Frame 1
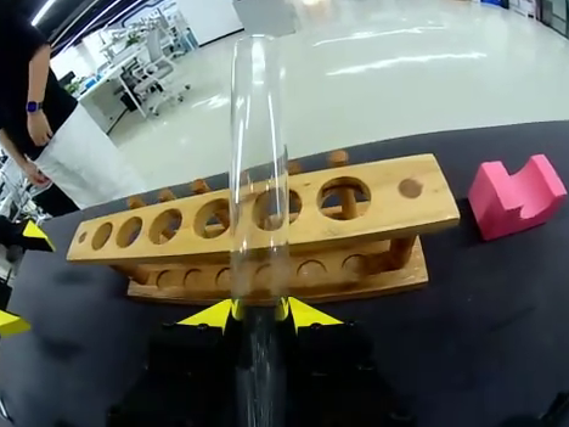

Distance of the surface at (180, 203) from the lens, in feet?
0.4
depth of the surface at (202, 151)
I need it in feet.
5.9
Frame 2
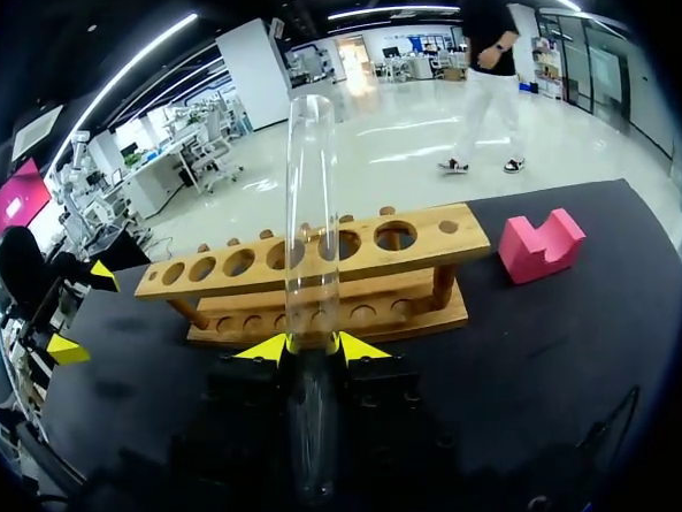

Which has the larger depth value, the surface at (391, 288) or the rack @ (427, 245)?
surface at (391, 288)
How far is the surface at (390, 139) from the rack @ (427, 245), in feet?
9.2
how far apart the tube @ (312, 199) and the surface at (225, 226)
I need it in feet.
7.0
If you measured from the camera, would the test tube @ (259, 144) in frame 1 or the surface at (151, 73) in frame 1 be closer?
test tube @ (259, 144) in frame 1
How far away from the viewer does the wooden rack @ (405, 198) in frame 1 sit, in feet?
0.3
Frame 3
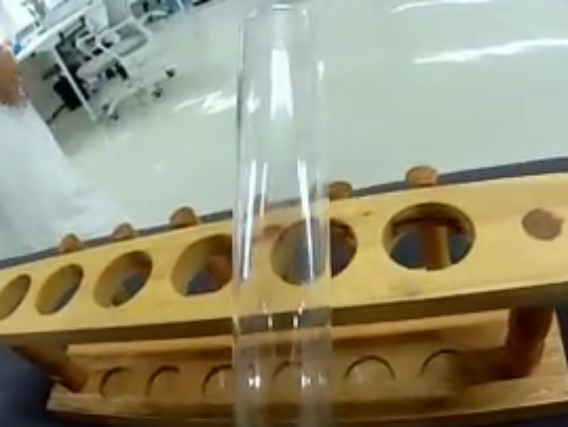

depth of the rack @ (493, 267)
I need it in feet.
0.3
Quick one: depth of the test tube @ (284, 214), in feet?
0.3
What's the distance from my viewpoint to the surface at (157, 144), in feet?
7.6
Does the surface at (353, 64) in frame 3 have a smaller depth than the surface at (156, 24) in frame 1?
Yes.
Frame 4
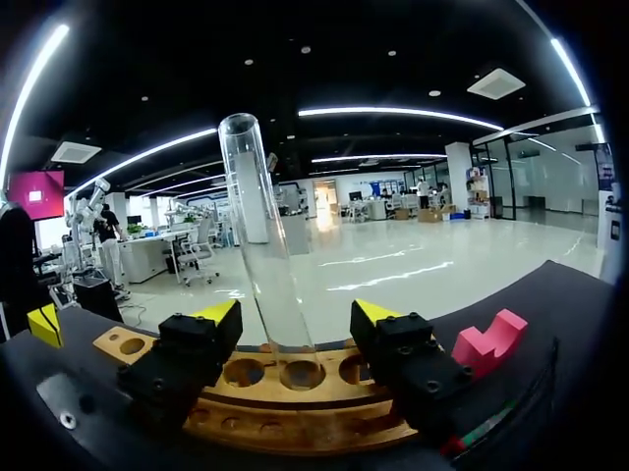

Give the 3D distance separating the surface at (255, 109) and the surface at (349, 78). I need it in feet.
5.3
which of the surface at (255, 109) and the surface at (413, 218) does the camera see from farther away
surface at (413, 218)
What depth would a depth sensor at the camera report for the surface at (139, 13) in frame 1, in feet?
12.0
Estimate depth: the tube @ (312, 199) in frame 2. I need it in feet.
0.3
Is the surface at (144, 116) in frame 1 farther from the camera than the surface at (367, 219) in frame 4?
No.
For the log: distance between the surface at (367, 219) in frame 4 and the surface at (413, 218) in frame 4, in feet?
4.9
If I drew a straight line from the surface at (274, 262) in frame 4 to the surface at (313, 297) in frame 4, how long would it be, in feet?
7.0
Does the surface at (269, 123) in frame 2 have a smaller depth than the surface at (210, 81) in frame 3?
No.
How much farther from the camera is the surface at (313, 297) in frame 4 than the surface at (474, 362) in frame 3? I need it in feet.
6.5
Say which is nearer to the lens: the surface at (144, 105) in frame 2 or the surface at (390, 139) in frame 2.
surface at (390, 139) in frame 2
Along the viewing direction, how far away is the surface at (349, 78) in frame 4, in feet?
8.0
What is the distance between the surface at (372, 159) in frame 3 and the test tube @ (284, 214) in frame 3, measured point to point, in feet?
5.3
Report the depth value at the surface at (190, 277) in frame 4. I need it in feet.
9.1
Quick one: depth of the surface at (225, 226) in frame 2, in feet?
6.4
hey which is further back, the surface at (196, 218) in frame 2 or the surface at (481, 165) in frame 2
surface at (196, 218) in frame 2
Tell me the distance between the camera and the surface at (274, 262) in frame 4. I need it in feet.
0.3
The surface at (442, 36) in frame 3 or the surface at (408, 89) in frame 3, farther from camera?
surface at (442, 36) in frame 3
